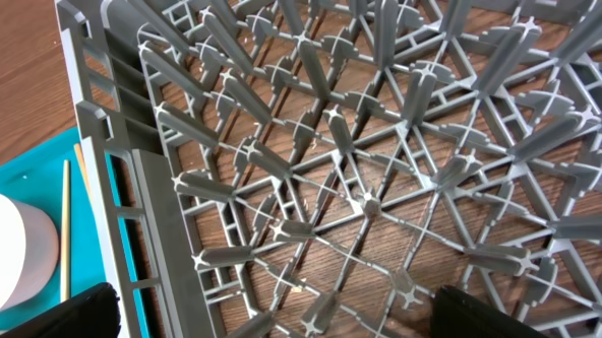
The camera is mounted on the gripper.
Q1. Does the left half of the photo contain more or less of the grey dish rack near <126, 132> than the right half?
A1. more

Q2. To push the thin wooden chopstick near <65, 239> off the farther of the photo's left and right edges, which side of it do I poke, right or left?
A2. left

